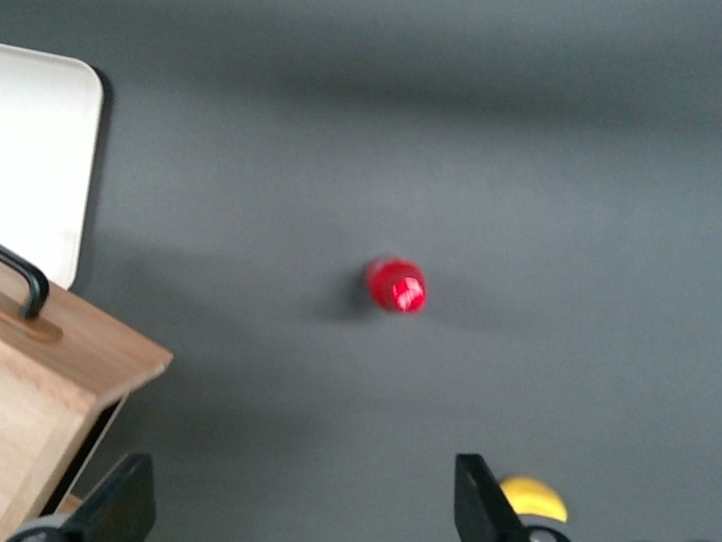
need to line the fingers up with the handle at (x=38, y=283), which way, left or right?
Left.
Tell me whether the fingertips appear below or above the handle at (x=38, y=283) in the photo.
Below.
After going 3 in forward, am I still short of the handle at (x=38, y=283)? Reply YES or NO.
YES.
